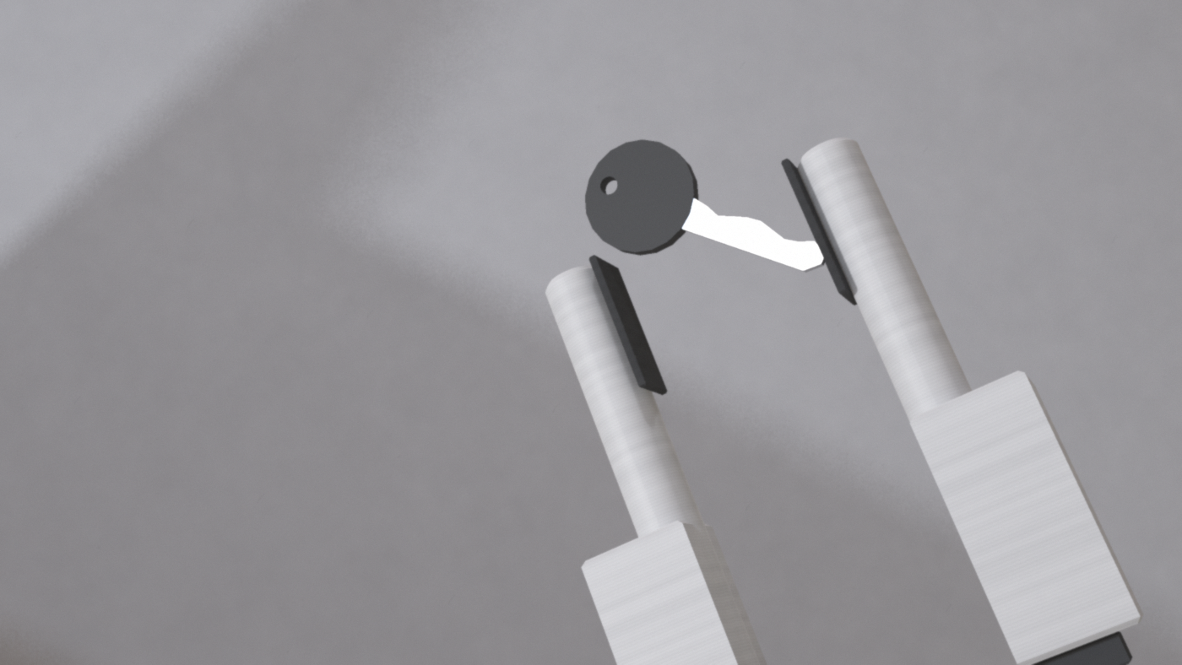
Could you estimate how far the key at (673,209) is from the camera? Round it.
0.3 m.
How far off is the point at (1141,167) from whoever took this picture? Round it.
1.4 m.
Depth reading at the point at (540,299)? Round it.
1.4 m.
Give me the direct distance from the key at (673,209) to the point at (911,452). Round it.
1.1 m.
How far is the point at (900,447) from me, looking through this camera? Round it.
1.3 m.
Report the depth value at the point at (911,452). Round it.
1.3 m.
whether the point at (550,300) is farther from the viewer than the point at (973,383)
No.
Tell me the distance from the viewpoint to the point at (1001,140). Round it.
1.4 m.
